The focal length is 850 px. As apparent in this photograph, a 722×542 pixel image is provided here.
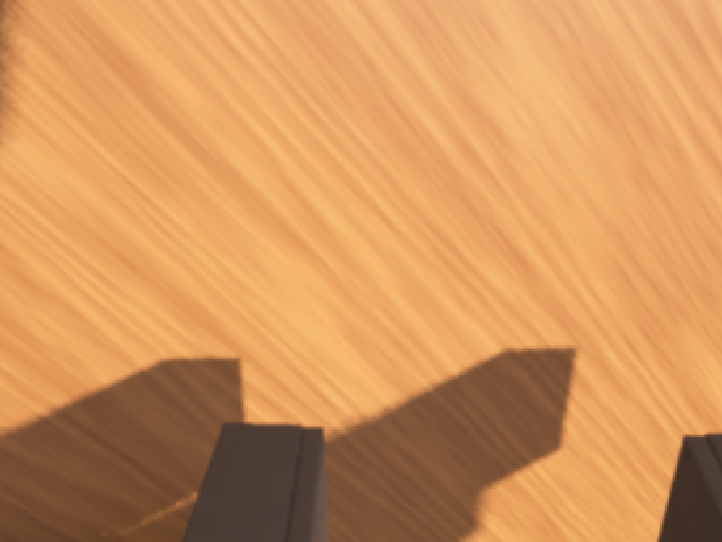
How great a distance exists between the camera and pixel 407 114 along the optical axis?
109 millimetres

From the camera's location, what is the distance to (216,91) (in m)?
0.105

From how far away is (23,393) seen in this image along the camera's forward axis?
12.3 cm

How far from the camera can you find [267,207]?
0.113 meters

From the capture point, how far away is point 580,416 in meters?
0.137

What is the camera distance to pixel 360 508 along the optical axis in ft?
0.463

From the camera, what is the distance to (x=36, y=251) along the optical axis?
11.2 cm

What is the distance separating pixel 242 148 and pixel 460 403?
0.053 metres

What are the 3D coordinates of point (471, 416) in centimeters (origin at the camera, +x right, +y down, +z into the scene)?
(1.8, 2.3, 13.4)

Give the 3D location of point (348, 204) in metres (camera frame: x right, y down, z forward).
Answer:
(-0.002, -0.009, 0.114)

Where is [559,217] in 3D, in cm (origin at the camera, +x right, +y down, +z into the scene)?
(2.8, -0.7, 11.9)

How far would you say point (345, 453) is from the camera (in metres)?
0.135

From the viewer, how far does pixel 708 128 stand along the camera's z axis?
11.5 cm
